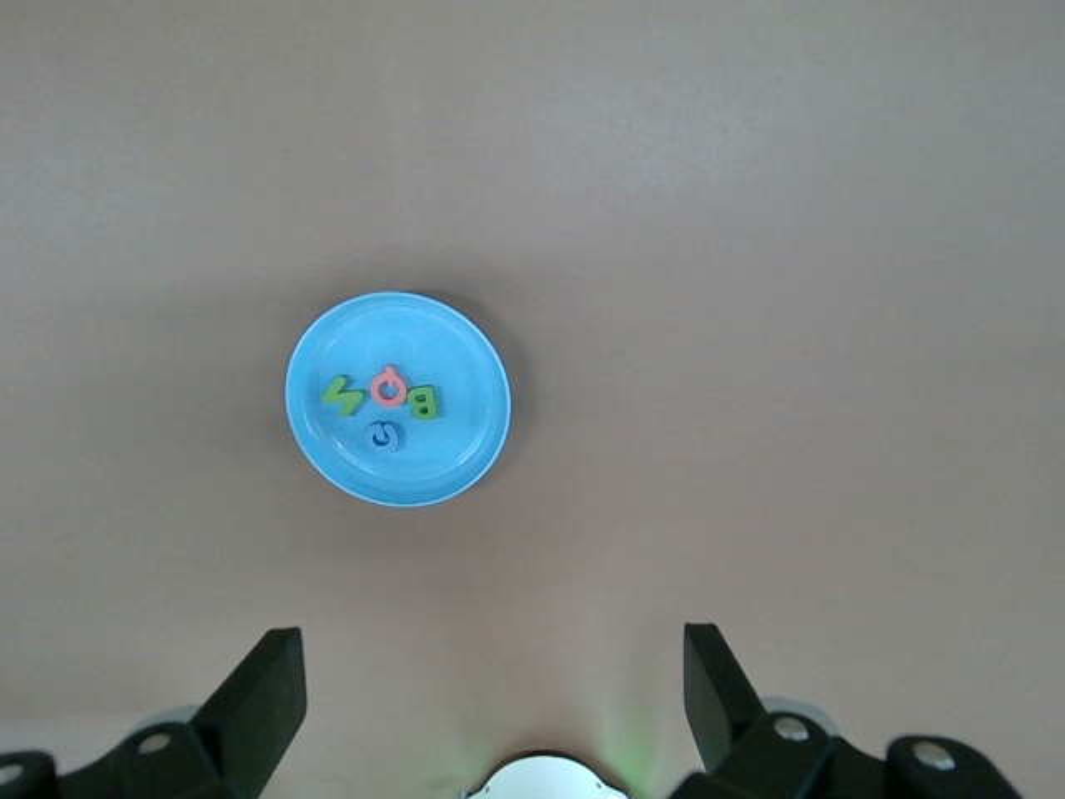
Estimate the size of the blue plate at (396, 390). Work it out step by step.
True span ≈ 19.6 cm
Opposite edges: (287, 400), (510, 400)
Span in the image = 510 - 287 = 223 px
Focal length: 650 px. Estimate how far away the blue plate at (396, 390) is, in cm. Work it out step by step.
Depth = focal length * true span / span in the image = 650 * 19.6 / 223 = 57.1 cm
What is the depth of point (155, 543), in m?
0.639
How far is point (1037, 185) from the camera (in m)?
0.527
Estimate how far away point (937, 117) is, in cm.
51.3
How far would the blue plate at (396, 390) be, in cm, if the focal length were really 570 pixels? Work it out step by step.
Depth = focal length * true span / span in the image = 570 * 19.6 / 223 = 50.1 cm
